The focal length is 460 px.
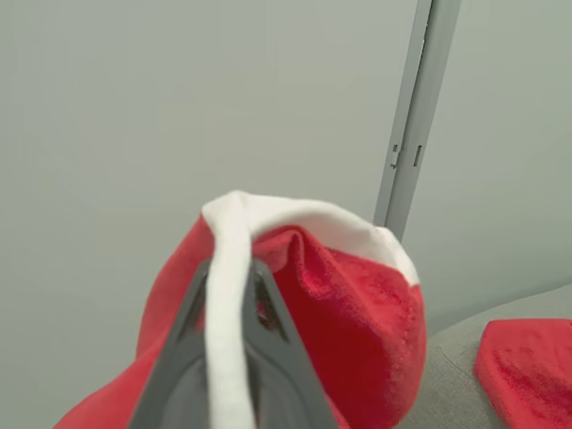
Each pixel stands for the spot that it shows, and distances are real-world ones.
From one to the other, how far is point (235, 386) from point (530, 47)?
0.926 metres

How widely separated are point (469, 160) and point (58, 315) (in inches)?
28.28

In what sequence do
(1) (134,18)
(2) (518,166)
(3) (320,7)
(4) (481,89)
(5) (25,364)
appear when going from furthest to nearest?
(2) (518,166) > (4) (481,89) > (3) (320,7) > (5) (25,364) > (1) (134,18)

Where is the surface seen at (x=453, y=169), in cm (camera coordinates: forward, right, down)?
(85.1, 28.7, -7.6)

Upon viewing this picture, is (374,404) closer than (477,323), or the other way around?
(374,404)

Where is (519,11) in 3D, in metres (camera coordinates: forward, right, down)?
(0.796, 0.366, -0.319)

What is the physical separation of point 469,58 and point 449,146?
13.7 centimetres

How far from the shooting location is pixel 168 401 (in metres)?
0.065

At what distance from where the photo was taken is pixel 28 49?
428mm

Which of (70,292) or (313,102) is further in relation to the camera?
(313,102)

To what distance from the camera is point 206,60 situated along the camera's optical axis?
1.766 feet

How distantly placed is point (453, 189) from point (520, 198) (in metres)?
0.207

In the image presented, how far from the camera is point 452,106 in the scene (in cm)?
79.2

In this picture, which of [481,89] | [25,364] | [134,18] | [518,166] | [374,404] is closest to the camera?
[374,404]

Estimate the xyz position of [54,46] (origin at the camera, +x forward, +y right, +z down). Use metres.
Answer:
(0.441, -0.229, -0.169)

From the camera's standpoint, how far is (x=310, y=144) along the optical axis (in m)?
0.666

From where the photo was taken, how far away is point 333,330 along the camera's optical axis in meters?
0.112

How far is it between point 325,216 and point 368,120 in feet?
2.048

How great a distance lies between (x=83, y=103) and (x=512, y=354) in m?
0.511

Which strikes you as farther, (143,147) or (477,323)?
(477,323)

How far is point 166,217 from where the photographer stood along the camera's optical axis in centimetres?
57.5

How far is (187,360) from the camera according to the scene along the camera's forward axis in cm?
7.1

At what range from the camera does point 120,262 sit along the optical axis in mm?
558
